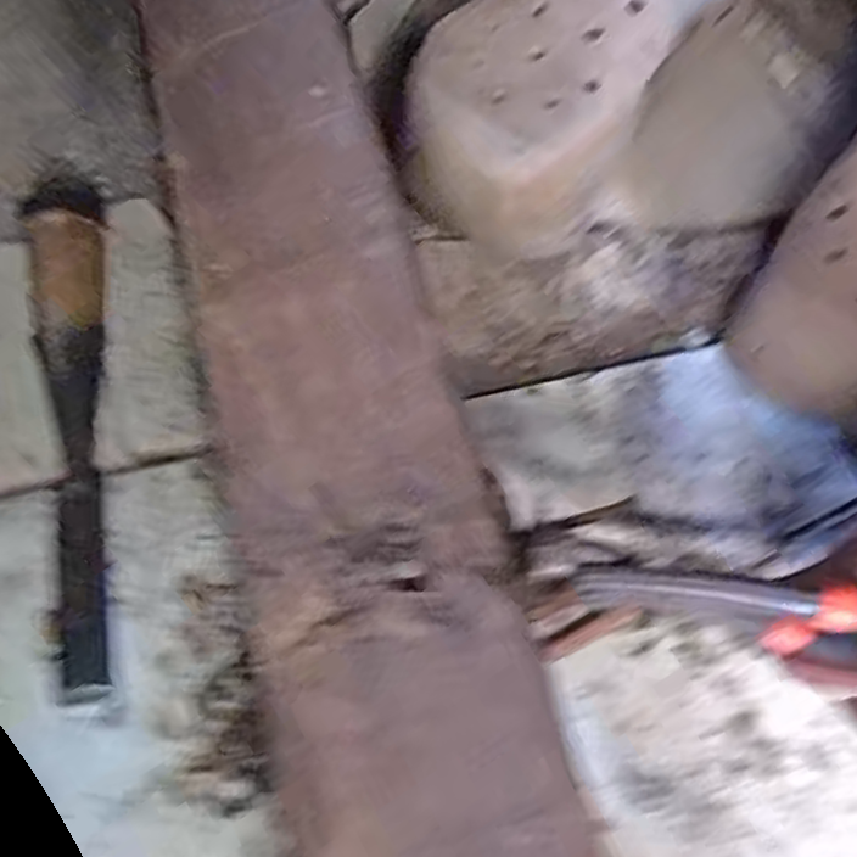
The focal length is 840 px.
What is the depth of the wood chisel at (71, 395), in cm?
38.7
